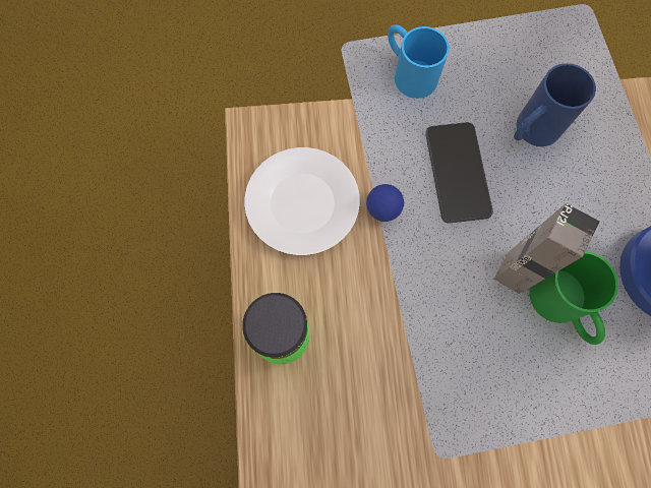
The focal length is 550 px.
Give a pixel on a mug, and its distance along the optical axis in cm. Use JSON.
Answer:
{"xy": [422, 53], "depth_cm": 82.8}

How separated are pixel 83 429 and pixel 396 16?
4.508 ft

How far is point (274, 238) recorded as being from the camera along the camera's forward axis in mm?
756

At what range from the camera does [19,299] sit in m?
1.372

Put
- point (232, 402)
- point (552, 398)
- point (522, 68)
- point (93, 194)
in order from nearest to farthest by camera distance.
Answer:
point (552, 398), point (522, 68), point (232, 402), point (93, 194)

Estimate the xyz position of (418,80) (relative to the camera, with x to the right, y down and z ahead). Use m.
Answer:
(0.133, -0.233, 0.789)

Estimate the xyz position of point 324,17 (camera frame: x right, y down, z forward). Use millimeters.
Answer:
(-1, -658, 1610)

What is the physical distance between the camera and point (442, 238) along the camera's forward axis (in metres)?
0.770

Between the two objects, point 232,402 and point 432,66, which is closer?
point 432,66

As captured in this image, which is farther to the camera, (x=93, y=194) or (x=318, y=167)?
(x=93, y=194)

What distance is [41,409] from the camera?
1298mm

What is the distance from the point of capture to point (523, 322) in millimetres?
737

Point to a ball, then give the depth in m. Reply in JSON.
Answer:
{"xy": [385, 202], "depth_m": 0.732}

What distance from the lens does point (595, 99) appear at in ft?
2.733

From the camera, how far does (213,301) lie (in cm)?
137.2

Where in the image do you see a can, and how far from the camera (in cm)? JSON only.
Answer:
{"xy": [277, 327], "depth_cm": 62.5}

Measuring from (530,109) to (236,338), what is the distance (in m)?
0.508

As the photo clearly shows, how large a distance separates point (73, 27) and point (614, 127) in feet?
4.806

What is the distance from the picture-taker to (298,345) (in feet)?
2.042

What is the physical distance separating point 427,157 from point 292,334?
0.347 m
